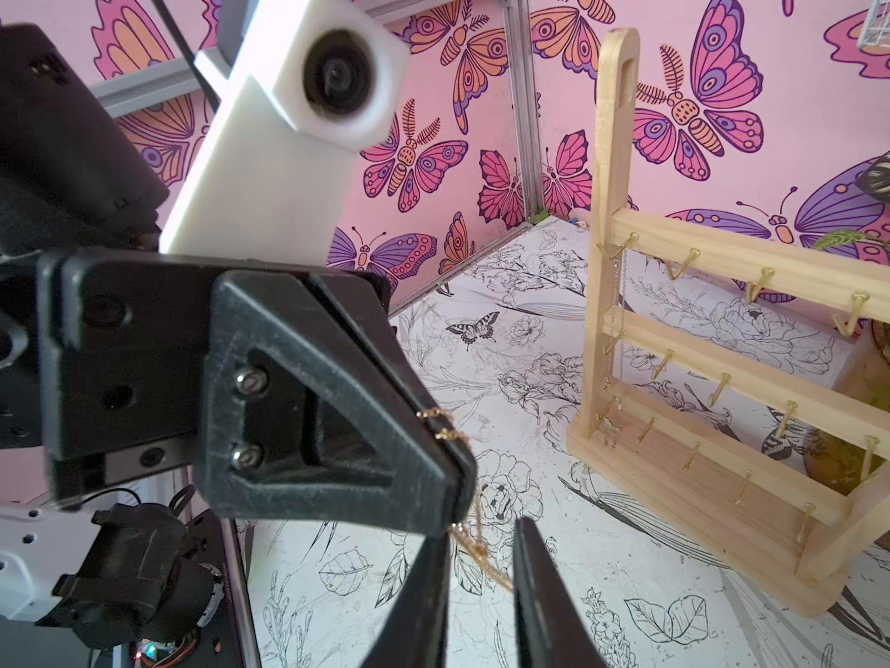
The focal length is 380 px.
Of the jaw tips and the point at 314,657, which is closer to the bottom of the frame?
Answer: the point at 314,657
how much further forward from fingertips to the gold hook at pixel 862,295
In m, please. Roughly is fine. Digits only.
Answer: 0.12
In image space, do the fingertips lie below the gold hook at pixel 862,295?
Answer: yes
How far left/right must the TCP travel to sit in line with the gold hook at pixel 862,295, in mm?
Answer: right by 194
